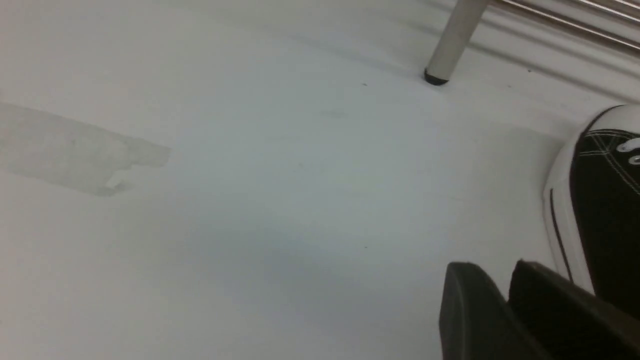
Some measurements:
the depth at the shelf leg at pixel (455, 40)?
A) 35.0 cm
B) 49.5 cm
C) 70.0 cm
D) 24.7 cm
A) 35.0 cm
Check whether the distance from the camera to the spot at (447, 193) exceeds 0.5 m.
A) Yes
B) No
B) No
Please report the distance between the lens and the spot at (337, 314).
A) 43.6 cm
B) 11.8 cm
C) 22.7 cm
C) 22.7 cm
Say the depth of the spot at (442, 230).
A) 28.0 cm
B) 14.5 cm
A) 28.0 cm
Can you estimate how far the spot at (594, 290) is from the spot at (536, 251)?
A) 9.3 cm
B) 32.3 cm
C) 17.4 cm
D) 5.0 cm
D) 5.0 cm
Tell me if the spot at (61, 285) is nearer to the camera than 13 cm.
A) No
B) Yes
A) No
